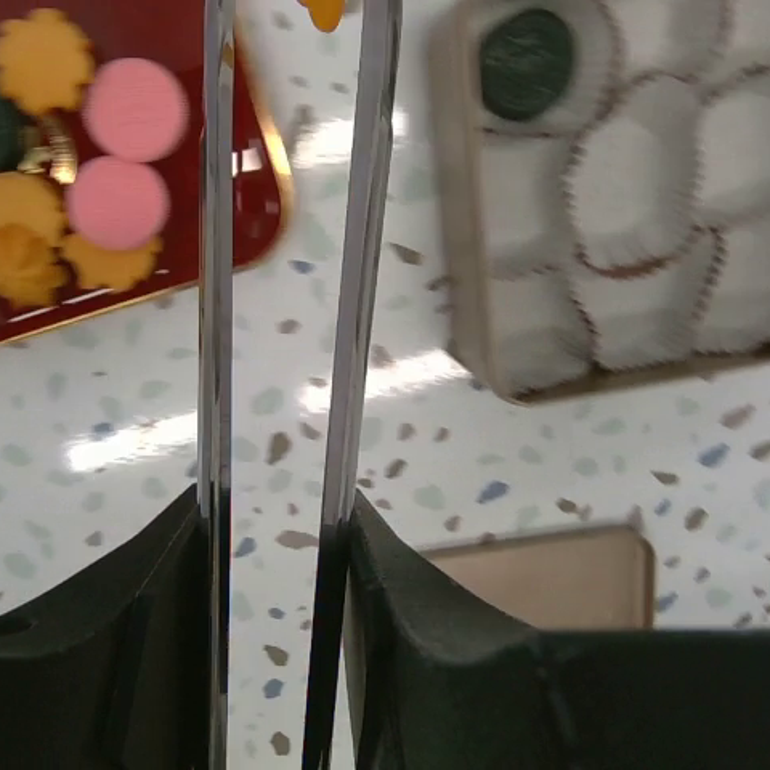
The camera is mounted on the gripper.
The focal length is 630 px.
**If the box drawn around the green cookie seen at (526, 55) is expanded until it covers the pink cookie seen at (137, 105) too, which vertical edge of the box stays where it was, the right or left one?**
right

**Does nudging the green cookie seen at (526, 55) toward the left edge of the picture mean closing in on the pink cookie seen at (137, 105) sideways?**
yes

